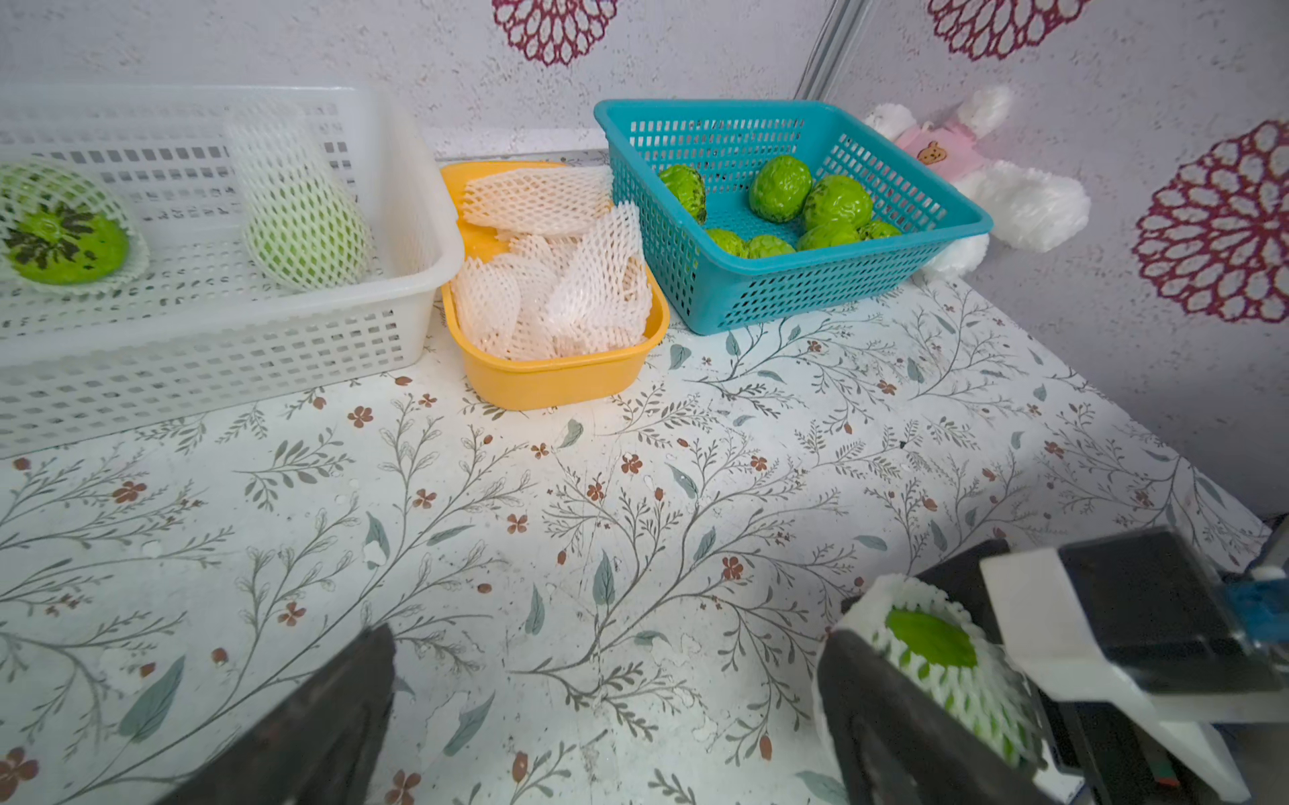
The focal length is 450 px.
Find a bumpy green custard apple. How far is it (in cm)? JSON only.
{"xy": [781, 186], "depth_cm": 53.8}
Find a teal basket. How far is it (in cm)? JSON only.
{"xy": [722, 138], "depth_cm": 53.8}
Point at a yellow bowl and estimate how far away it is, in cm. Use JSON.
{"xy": [517, 384], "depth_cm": 30.6}
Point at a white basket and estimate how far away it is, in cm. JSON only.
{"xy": [109, 364], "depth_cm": 22.7}
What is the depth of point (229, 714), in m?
0.215
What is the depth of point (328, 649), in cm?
23.6
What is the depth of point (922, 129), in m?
0.587
